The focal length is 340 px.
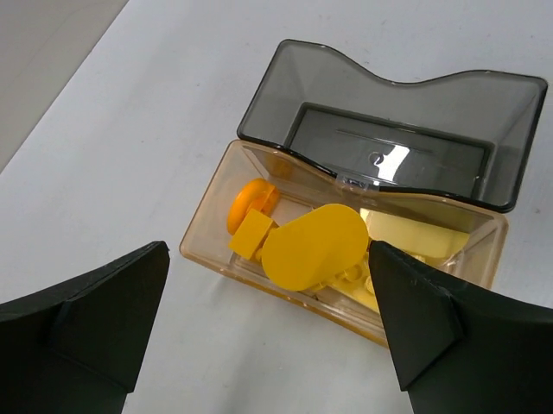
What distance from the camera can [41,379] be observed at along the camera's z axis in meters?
0.073

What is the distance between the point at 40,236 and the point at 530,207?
15.87 inches

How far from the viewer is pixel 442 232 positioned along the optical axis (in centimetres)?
19.4

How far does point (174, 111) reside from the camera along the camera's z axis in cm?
32.2

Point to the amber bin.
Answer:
[200,226]

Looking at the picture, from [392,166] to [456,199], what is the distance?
8.4 centimetres

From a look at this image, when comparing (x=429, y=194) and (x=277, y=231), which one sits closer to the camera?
(x=429, y=194)

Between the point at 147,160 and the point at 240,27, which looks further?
the point at 240,27

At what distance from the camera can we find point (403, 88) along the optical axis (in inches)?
8.82

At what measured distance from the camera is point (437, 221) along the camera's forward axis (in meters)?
0.192

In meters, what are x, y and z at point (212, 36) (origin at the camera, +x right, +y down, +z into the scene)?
(-0.068, -0.178, 0.340)

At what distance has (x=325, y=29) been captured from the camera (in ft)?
1.004

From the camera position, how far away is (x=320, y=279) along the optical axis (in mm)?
191

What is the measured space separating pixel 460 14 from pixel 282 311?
27.8cm

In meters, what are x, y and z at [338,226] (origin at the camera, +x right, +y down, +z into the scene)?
(0.034, 0.008, 0.197)

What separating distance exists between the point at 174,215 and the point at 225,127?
90 millimetres

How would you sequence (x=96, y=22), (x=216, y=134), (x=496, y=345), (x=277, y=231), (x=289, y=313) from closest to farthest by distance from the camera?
(x=496, y=345)
(x=277, y=231)
(x=289, y=313)
(x=216, y=134)
(x=96, y=22)

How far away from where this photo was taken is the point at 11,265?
31.5 cm
